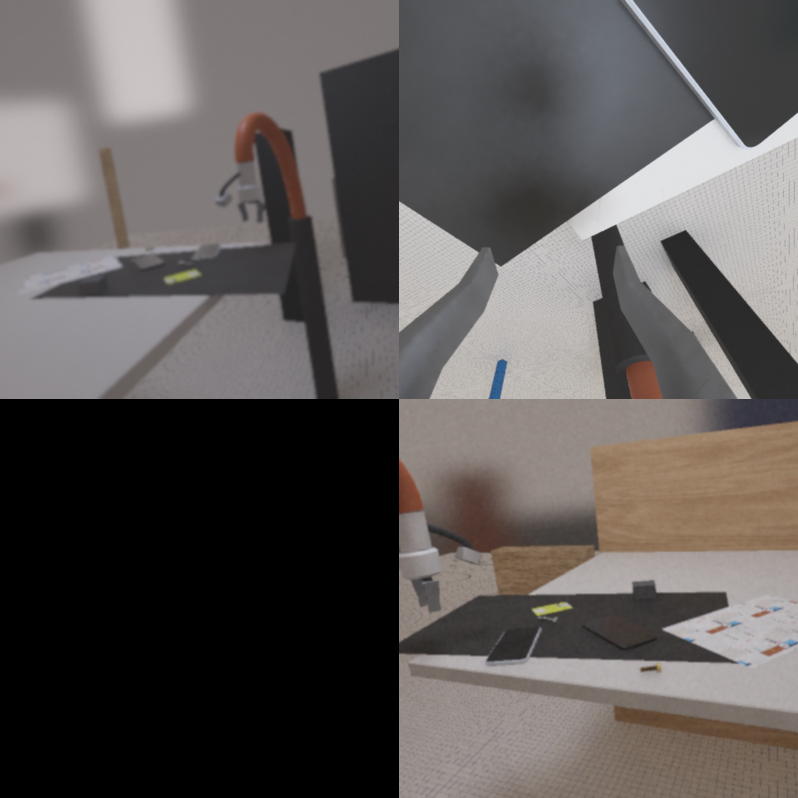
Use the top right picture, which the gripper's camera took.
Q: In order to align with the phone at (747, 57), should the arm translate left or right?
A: right
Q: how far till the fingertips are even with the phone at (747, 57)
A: 7.8 cm
